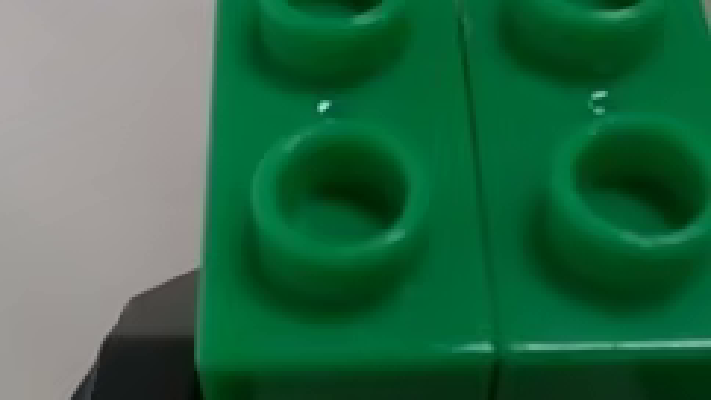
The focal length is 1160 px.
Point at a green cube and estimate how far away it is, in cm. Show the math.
Location: (345, 301)
Opposite edges: (207, 219), (480, 219)
Apparent size = 480 - 207 = 273 px
True size: about 1.7 cm
Depth = focal length * true size / apparent size = 1160 * 1.7 / 273 = 7.2 cm
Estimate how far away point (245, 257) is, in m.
0.07
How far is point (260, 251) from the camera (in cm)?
6.8
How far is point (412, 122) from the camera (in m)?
0.07
